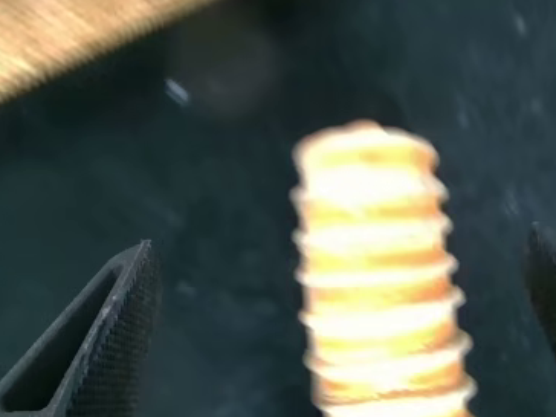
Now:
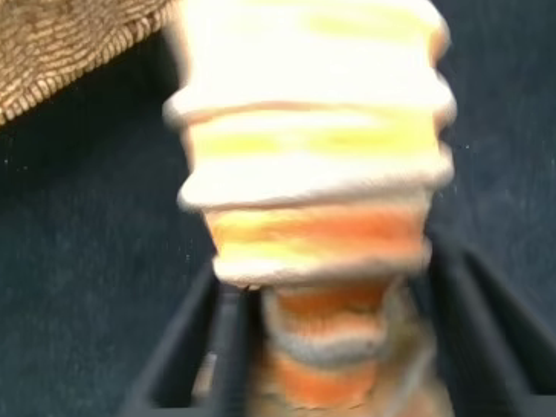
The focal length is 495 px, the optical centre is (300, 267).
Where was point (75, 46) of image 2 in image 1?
out of view
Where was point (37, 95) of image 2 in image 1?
out of view
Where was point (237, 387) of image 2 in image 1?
on the gripper
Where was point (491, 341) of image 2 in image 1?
on the gripper
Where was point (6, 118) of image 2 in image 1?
out of view
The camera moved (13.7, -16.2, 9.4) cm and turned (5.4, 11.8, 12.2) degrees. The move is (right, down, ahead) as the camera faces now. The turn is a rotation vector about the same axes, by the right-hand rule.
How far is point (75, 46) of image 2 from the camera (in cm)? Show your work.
Same point in image 1: out of view, so can't triangulate
Depth: about 16.3 cm
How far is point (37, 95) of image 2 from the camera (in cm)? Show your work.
Same point in image 1: out of view, so can't triangulate
Depth: about 16.8 cm
